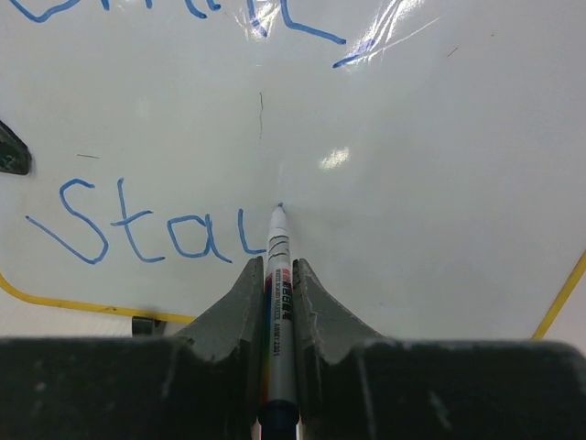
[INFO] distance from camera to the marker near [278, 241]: 15.9 centimetres
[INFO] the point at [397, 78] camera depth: 17.7 centimetres
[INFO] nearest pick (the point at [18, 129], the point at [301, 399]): The point at [301, 399]
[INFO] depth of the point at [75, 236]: 22.5 centimetres
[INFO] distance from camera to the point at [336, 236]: 22.2 centimetres
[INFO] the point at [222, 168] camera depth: 20.2 centimetres
